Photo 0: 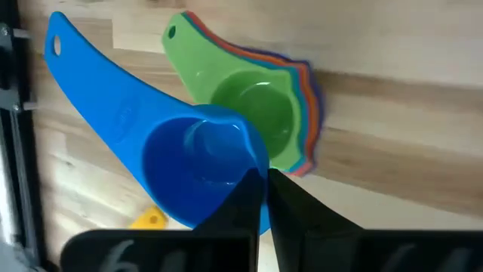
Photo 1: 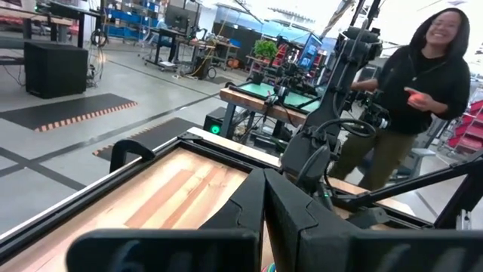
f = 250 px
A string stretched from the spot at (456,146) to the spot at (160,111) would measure 599.8 centimetres.
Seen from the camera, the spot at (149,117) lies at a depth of 313.0 centimetres.
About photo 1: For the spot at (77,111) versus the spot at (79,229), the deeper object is the spot at (77,111).
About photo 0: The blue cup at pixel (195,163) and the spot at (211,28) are 15.7 centimetres apart.
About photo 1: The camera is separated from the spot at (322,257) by 4.9 centimetres.
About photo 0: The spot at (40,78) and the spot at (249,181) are 43.7 centimetres apart.
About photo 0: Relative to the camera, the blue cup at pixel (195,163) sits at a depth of 12.9 centimetres.
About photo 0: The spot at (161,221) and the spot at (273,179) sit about 26.2 centimetres from each other.
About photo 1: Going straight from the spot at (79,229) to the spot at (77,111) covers 286.5 centimetres.
